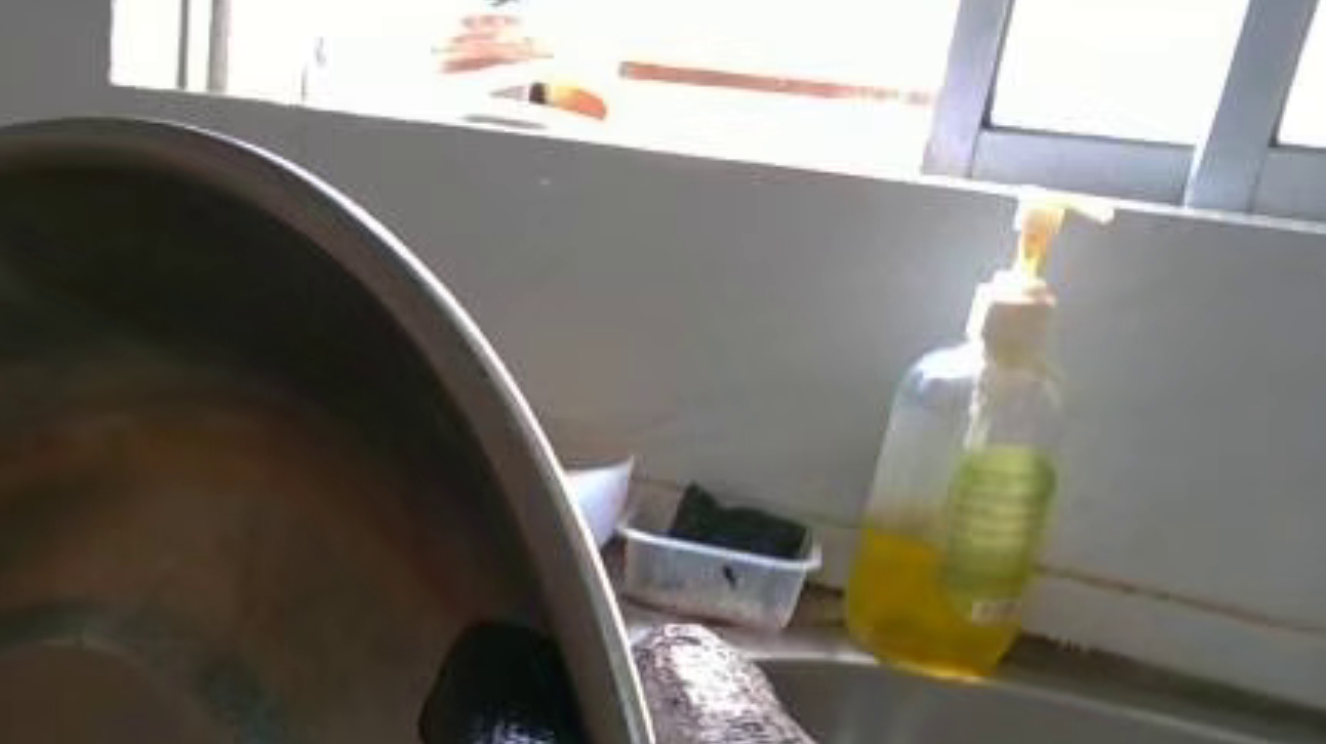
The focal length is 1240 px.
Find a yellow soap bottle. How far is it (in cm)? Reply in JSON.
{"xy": [961, 493], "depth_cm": 49.4}
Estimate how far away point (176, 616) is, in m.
0.154
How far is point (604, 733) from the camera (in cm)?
7.5
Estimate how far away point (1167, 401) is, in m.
0.520
